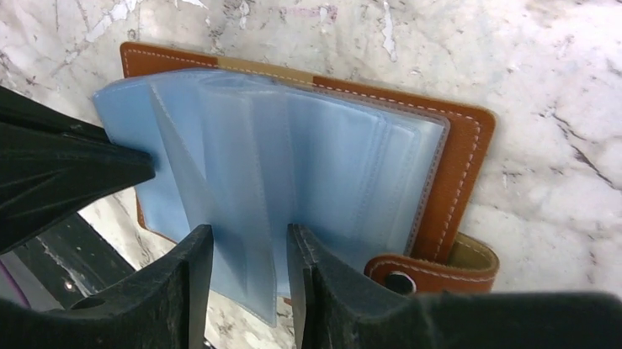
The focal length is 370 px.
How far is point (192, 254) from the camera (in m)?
0.11
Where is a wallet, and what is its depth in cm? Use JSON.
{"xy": [284, 145], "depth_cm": 12.9}
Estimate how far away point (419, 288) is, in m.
0.11
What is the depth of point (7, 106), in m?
0.13
